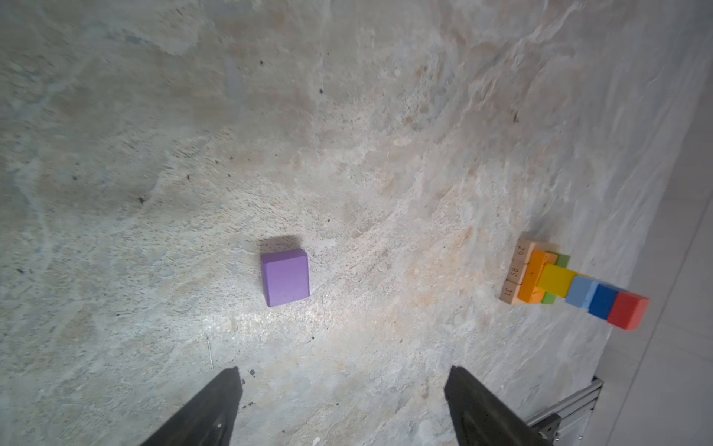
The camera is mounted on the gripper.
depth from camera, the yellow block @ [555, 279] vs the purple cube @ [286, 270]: farther
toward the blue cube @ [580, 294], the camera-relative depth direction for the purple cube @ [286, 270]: farther
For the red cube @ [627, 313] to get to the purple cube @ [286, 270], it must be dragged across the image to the left.
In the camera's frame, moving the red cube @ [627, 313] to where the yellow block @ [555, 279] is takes 1.4 inches to the left, 0.9 inches up and 1.6 inches forward.
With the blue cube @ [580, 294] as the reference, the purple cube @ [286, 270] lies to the left in the picture.
